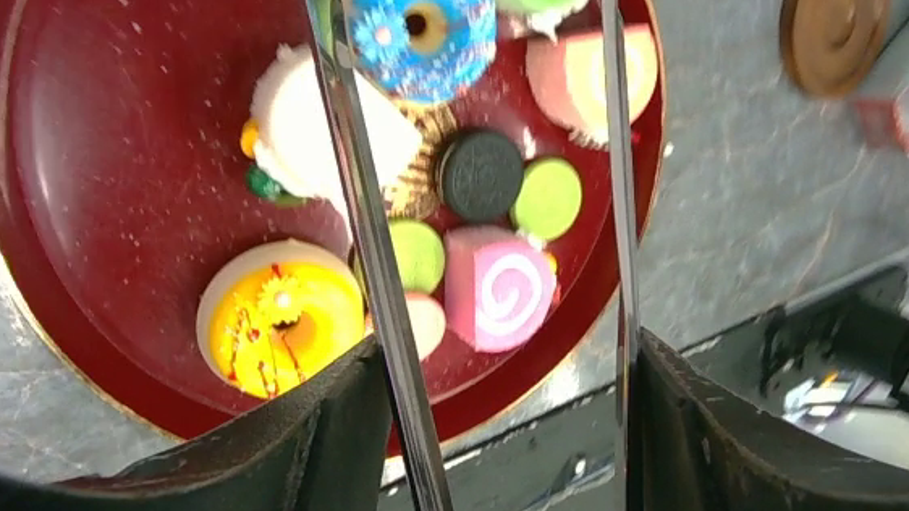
Which way would a fan aimed from the pink swirl roll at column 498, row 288 at the yellow donut push the air, left or right as seen by the camera? Left
Which side of the pink swirl roll, right or left from the camera's view, is farther from the yellow donut for a hand to reach in? Right
If I pad the canvas so the red tray at column 146, row 0 ends up centred, which side needs the extra padding, left or right? Left
